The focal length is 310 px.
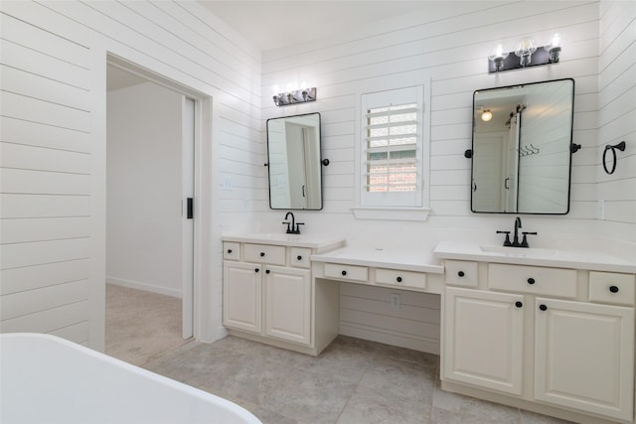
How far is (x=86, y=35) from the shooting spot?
5.82 feet

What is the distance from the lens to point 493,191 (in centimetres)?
230

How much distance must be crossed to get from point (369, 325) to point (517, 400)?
1184mm

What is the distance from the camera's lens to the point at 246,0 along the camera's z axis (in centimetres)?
246

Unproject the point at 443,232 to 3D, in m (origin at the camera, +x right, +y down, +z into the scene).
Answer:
(1.01, 0.17, 2.47)

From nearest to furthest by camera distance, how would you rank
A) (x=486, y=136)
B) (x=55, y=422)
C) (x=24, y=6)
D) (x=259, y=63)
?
(x=55, y=422) < (x=24, y=6) < (x=486, y=136) < (x=259, y=63)

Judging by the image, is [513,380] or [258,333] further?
[258,333]

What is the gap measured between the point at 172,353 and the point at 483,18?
3596 mm

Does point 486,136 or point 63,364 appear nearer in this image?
point 63,364

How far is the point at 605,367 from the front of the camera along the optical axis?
1.60 meters

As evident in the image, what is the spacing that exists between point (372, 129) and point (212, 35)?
1.61 metres

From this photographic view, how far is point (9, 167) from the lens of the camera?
1469 mm

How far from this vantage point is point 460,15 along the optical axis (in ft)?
7.95

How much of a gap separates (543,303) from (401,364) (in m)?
1.09

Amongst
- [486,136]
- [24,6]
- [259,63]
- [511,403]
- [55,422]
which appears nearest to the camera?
[55,422]

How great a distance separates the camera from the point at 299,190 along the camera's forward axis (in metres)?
3.01

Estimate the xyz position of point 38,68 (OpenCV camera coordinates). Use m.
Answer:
(-1.43, -0.74, 1.57)

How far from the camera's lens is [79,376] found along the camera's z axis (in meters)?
1.14

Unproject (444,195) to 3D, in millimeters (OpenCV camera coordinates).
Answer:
(1023, -136, 2475)

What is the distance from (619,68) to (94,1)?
3117 mm

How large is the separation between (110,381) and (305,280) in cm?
148

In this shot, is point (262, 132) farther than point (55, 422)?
Yes

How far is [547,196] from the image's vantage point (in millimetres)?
2168
